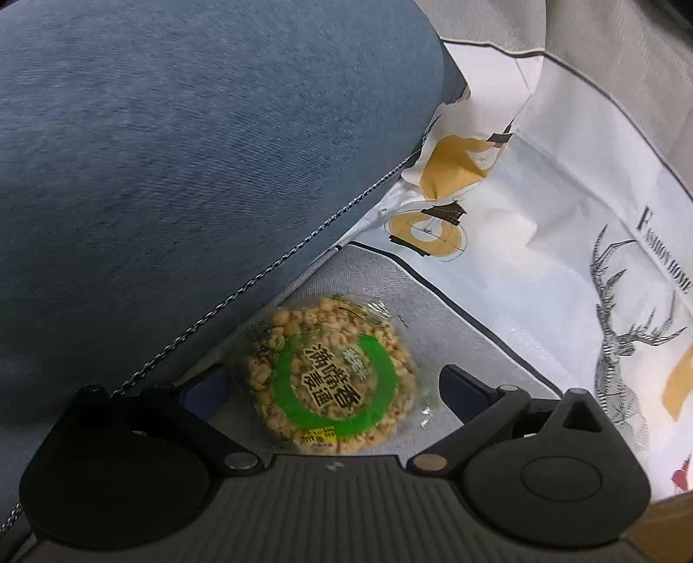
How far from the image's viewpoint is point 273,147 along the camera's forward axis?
0.319 ft

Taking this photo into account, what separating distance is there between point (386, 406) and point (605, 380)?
23.8 cm

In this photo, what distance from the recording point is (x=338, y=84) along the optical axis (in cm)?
10.9

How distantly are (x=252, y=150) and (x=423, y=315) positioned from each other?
146 mm

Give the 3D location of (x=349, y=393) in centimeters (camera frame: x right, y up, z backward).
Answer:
(0.5, -4.5, -13.8)

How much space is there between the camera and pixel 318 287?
200 millimetres

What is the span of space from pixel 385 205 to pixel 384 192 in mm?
14

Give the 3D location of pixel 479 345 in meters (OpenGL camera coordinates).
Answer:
(0.091, -0.035, -0.192)

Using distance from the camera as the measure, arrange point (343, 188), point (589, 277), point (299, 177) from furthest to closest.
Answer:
1. point (589, 277)
2. point (343, 188)
3. point (299, 177)

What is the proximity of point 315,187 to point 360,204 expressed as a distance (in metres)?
0.08

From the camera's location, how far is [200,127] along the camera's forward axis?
71 mm

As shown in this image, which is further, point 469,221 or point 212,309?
point 469,221

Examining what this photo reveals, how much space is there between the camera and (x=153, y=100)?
59 millimetres

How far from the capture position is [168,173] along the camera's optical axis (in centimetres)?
7.0

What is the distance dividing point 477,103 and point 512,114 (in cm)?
4.2

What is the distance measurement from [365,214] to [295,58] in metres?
0.16

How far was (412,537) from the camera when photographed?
1.56 inches

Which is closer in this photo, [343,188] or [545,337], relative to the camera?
[343,188]

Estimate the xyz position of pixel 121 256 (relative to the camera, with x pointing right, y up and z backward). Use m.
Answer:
(-0.058, 0.009, -0.072)

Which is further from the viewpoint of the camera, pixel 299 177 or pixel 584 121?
pixel 584 121

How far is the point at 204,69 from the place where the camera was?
6.7 cm

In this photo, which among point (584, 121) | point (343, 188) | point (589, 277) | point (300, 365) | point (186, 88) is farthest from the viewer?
point (589, 277)

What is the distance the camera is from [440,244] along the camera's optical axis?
0.23 m
